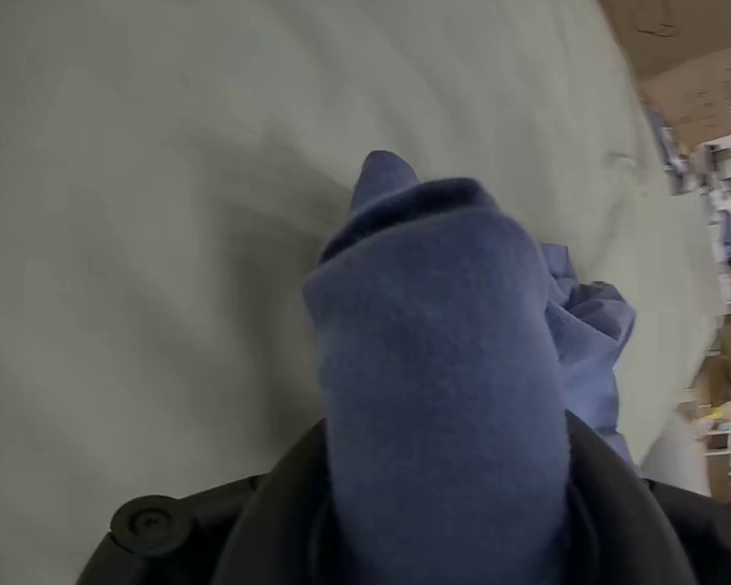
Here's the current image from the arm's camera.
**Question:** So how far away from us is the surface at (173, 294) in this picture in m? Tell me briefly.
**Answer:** From the lens, the surface at (173, 294) is about 0.098 metres away.

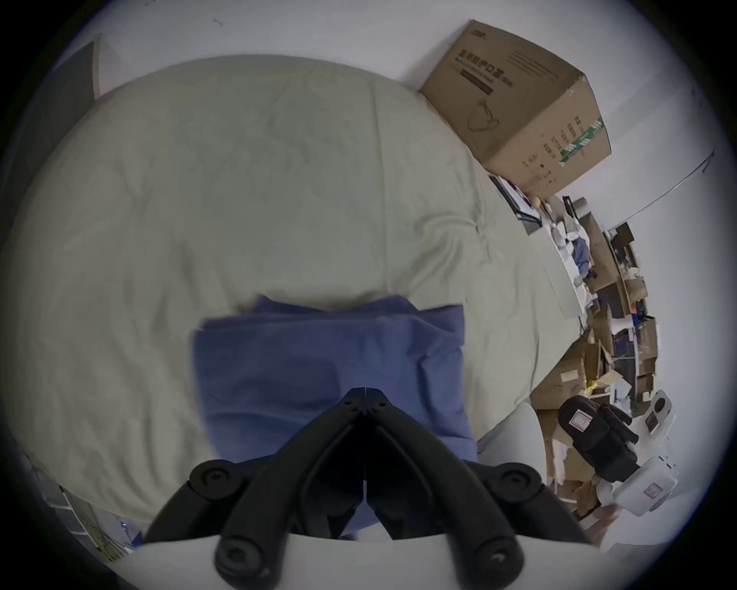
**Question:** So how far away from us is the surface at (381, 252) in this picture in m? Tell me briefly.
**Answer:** From the lens, the surface at (381, 252) is about 0.247 metres away.

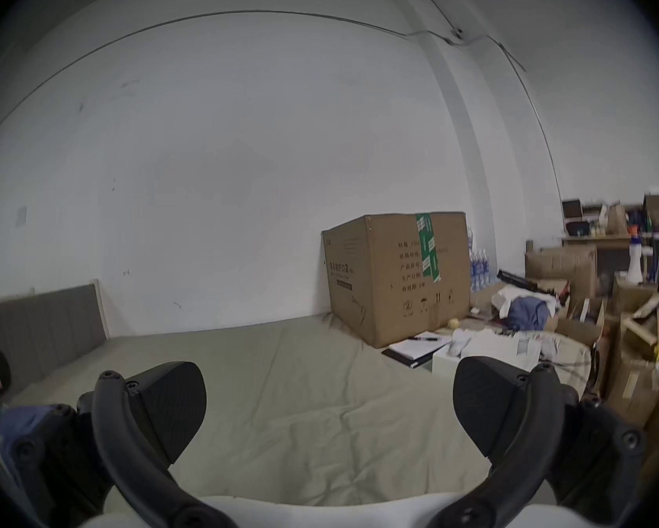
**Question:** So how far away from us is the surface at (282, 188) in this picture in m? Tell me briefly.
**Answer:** From the lens, the surface at (282, 188) is about 1.267 metres away.

